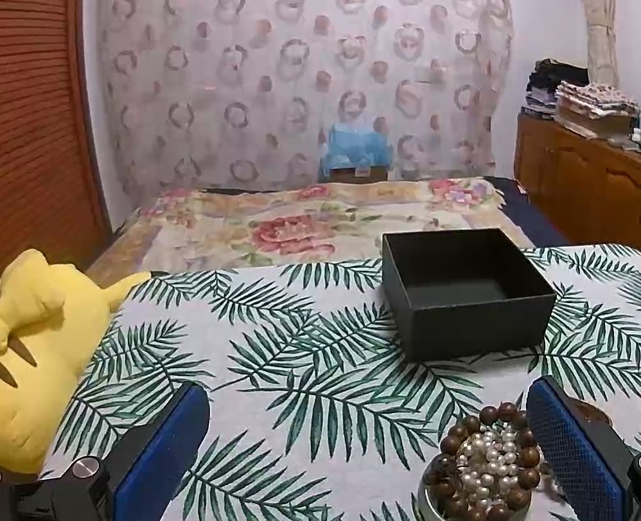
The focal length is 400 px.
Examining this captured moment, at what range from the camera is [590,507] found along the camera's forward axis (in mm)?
58

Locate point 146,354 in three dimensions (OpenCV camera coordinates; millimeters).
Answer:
(-166, 86, 339)

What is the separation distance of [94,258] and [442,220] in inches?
44.33

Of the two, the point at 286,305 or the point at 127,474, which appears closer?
the point at 127,474

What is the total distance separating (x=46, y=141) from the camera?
91.8cm

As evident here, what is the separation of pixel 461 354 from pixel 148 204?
4.716 ft

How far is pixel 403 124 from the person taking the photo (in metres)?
2.09

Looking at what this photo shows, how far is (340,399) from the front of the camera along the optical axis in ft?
0.94

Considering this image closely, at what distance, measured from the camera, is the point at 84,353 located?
1.871 ft

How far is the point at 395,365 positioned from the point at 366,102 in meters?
1.99

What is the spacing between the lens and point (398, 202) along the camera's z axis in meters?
1.39

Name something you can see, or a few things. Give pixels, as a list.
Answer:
- yellow plush toy [23,349]
- brown wooden bead bracelet [489,461]
- open black box [466,294]

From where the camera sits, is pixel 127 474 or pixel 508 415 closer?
pixel 127 474

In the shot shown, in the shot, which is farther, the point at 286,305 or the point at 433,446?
the point at 286,305

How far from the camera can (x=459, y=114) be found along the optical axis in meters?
2.03

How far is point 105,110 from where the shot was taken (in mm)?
1954

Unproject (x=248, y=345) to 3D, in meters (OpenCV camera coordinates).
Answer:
(-0.066, 0.075, 0.346)

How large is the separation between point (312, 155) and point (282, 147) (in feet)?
0.56
